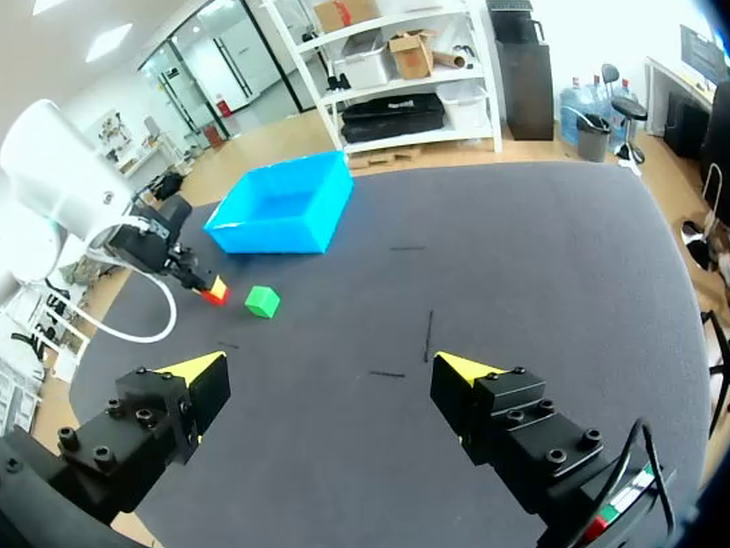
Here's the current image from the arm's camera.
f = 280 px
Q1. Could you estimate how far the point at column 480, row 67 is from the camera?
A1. 120.9 cm

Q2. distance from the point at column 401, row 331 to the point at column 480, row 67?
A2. 167.4 cm

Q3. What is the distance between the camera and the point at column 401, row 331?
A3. 29.3 cm

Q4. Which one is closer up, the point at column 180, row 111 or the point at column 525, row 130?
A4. the point at column 525, row 130

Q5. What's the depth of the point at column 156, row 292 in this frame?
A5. 48.9 cm

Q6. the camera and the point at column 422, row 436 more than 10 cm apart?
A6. yep

